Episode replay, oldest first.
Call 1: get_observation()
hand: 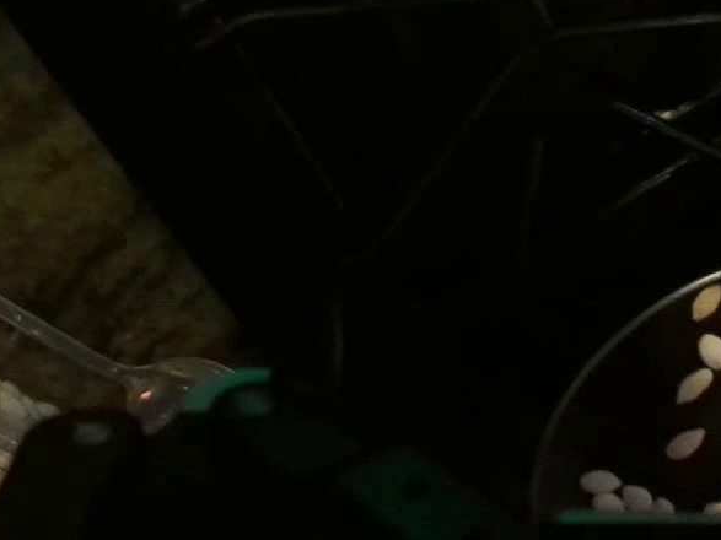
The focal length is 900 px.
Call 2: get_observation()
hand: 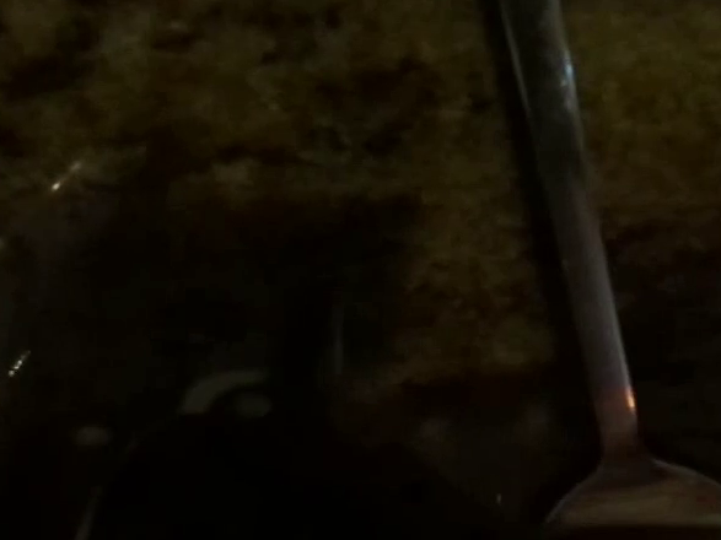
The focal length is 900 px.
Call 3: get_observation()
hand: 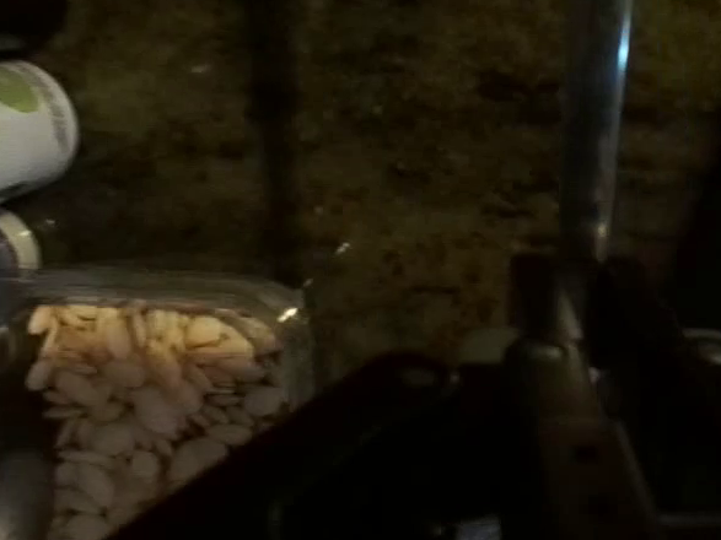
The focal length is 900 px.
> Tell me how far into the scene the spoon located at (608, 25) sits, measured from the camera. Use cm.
~15.0 cm.
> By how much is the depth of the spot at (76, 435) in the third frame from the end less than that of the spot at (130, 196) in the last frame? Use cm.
26.2 cm.
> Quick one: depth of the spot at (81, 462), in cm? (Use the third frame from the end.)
~10.5 cm.
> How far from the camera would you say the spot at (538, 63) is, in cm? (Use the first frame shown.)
~33.5 cm.
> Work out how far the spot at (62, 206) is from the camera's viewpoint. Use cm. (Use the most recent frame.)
~37.9 cm.
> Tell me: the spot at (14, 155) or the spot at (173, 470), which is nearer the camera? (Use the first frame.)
The spot at (173, 470).
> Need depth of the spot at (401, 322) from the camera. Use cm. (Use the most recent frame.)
~36.1 cm.
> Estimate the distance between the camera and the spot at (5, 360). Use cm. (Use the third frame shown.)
~37.2 cm.
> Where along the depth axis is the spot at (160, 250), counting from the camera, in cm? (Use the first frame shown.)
~41.7 cm.
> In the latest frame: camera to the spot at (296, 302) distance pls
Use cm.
~35.8 cm.
